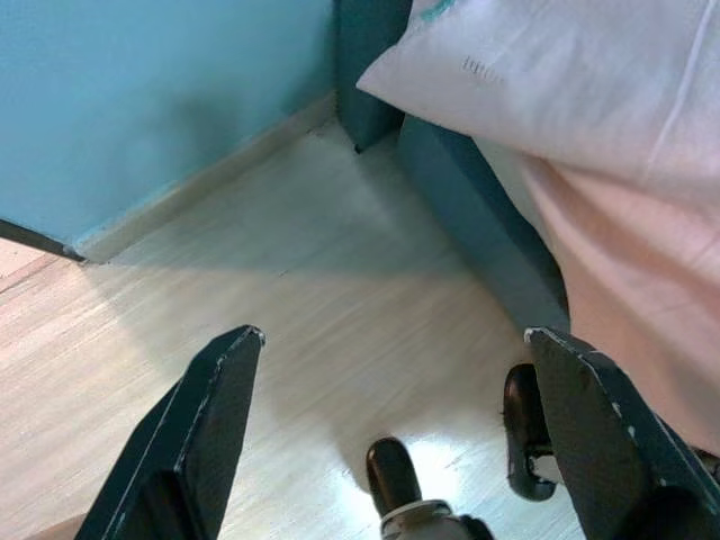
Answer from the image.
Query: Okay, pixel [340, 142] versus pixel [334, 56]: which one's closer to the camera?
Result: Pixel [334, 56].
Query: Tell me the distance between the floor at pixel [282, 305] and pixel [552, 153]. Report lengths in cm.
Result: Approx. 50.0 cm.
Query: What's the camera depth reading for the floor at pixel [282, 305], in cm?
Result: Approx. 69.6 cm.
